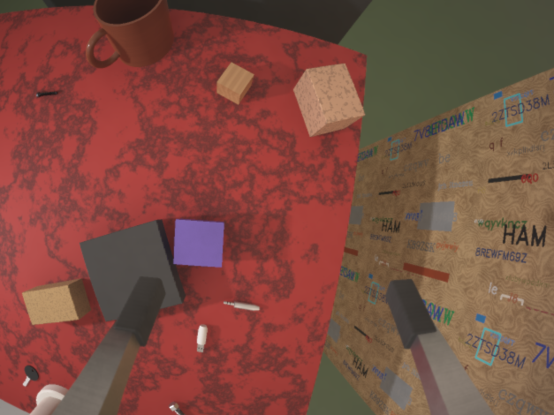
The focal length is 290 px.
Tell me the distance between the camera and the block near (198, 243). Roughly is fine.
30 cm
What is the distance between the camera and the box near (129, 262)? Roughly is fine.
29 cm
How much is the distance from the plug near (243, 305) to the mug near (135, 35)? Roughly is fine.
35 cm
